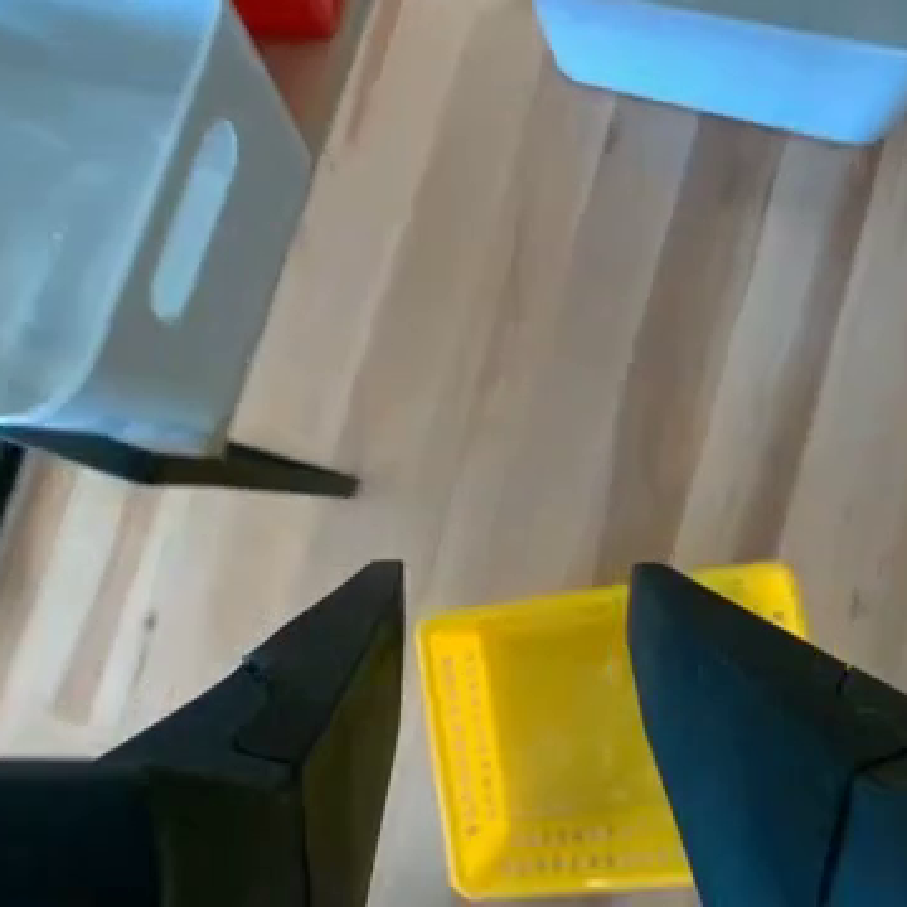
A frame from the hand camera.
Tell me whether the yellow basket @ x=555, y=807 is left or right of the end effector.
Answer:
Easy: right.
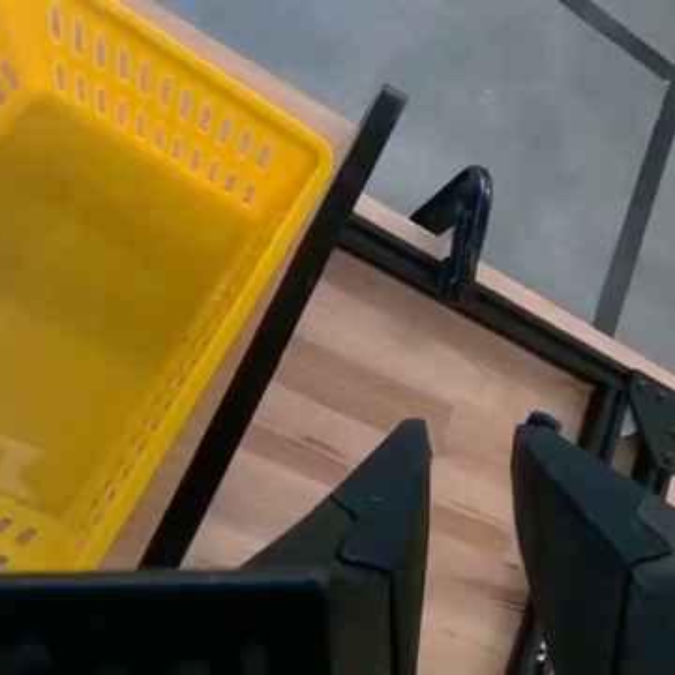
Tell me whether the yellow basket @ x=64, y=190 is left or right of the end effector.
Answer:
Easy: left.
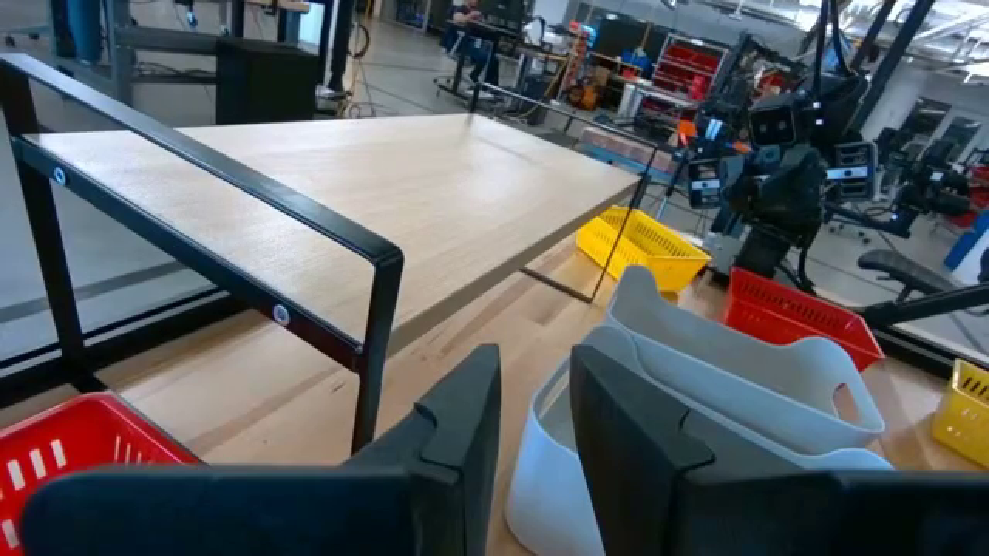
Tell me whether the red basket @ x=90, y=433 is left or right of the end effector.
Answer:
Easy: left.
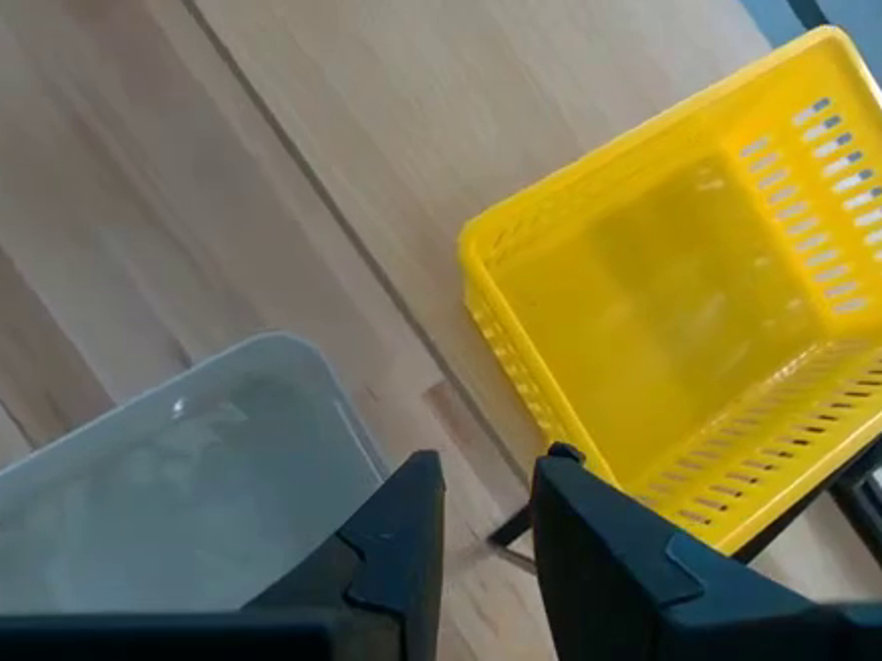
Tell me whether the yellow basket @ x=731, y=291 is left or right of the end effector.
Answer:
Easy: right.
